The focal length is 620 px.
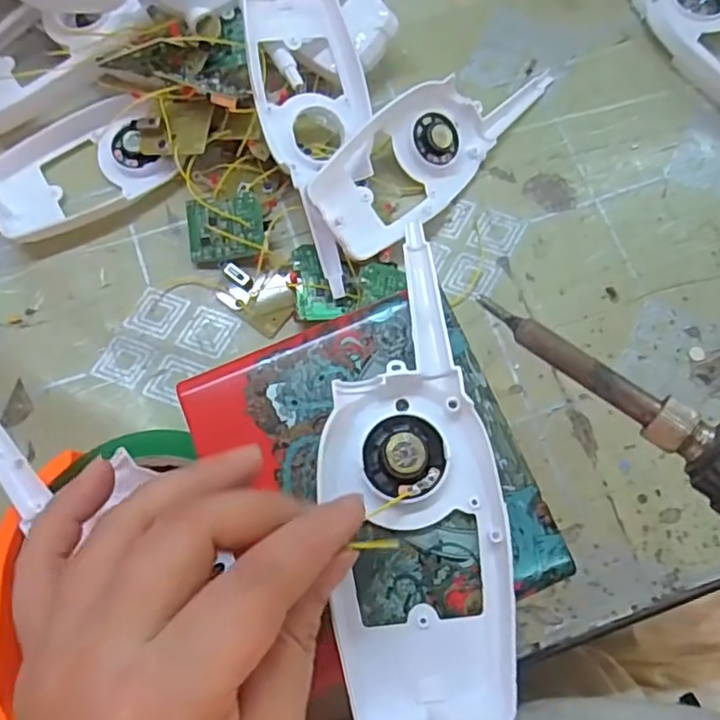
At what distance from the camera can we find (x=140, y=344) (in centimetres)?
32.9

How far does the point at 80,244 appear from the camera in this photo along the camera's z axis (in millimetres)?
343

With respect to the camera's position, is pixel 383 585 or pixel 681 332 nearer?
pixel 383 585

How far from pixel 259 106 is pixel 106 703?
277 mm

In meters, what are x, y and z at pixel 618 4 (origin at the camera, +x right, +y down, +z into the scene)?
(0.157, -0.216, 0.374)

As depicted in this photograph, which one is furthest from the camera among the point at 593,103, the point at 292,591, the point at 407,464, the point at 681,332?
the point at 593,103

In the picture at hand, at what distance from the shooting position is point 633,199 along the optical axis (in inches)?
13.59

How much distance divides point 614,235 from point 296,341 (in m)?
0.20

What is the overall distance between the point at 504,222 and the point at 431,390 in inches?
6.26

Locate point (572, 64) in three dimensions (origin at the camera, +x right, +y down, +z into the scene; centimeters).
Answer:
(12.6, -17.6, 36.7)

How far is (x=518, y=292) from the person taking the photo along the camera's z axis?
1.092 feet

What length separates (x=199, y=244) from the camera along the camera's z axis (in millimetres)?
335

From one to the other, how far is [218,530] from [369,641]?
7.2 cm

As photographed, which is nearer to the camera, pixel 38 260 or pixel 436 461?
pixel 436 461

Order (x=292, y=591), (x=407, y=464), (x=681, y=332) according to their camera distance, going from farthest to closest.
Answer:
(x=681, y=332) > (x=407, y=464) > (x=292, y=591)

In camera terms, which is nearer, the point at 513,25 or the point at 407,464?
the point at 407,464

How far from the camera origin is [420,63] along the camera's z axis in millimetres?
367

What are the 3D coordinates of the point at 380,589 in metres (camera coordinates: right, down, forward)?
(0.007, 0.077, 0.212)

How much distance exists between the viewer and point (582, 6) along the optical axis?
0.38 m

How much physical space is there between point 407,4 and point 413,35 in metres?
0.02

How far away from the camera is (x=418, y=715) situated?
0.19m

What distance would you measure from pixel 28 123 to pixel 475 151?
0.833 ft

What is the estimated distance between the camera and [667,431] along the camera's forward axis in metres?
0.16
